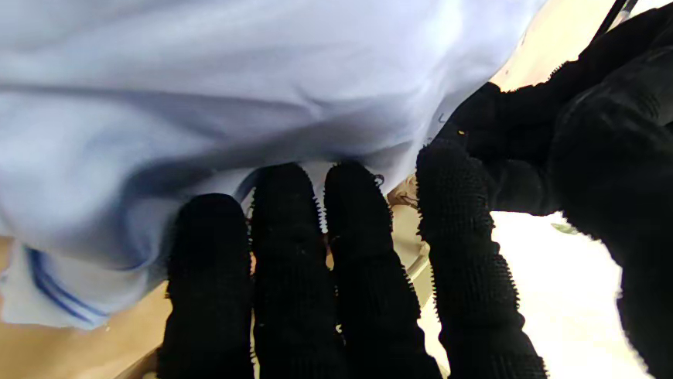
The distance between the camera and pixel (x=54, y=177) comes out to 92 mm.
How much farther pixel (x=185, y=158) is than pixel (x=331, y=376) from the camera: 24 mm.
Pixel (x=2, y=127) lies at a distance from pixel (x=45, y=73) of about 12 mm.
Pixel (x=45, y=73) sits 82 mm from the camera.
Pixel (x=70, y=143) sits 91 mm from the camera.
Along the camera's viewing axis, pixel (x=9, y=97) is 82 mm out.
